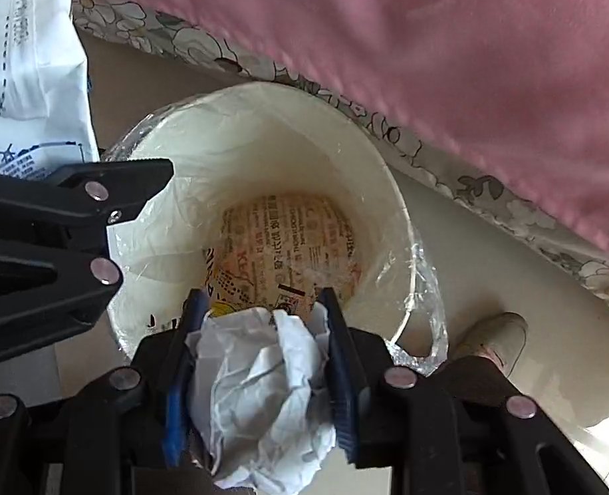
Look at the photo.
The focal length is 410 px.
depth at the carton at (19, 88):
2.8 inches.
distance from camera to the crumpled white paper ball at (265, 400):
3.3 inches.
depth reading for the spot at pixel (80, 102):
3.3 inches.
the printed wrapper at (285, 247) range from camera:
22.2 inches.
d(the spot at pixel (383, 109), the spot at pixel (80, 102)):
5.7 inches.
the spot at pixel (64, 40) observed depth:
2.8 inches.
